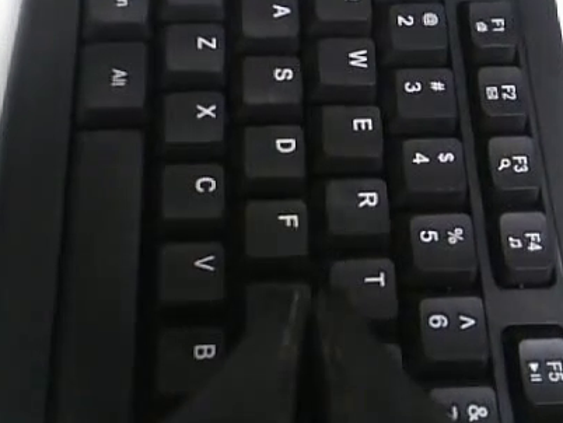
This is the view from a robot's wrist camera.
- the keyboard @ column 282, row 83 separation from fingertips: 0.077 metres
